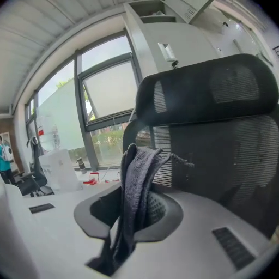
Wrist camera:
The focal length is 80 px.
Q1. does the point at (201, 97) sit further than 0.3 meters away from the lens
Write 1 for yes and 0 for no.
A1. 0

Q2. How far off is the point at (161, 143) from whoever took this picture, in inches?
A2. roughly 9.2 inches

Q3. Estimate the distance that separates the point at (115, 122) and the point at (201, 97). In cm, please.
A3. roughly 98.6 centimeters

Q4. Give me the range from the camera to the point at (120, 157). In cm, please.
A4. roughly 119.5 centimeters

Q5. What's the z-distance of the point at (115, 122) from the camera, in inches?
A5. roughly 40.4 inches

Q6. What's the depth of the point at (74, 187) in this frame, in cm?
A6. roughly 80.5 centimeters

